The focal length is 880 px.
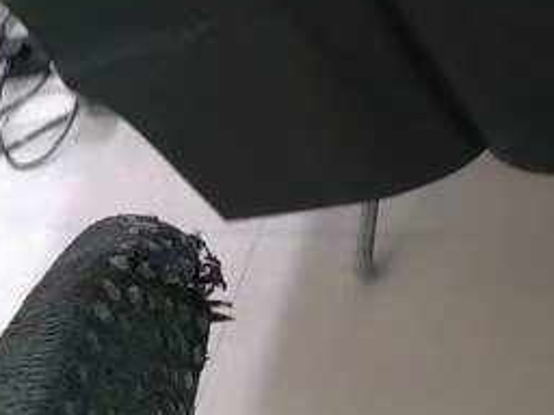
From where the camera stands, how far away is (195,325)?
9.8 cm

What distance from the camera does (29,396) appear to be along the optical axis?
0.235 ft

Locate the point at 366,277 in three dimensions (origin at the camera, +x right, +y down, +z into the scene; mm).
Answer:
(106, 81, 1023)

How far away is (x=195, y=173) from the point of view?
2.110ft

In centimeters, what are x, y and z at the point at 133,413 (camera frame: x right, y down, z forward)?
(-1.3, 1.8, 8.0)

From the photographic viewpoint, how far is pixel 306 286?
102.4cm

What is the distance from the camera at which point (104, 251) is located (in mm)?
90

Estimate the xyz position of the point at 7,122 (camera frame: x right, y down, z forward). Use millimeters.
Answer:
(-382, -123, 1289)

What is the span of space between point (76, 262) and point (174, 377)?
0.59 inches

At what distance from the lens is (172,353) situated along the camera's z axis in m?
0.090

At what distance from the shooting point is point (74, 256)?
0.092 m

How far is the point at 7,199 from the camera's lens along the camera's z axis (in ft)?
3.879

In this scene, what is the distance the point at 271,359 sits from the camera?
37.66 inches
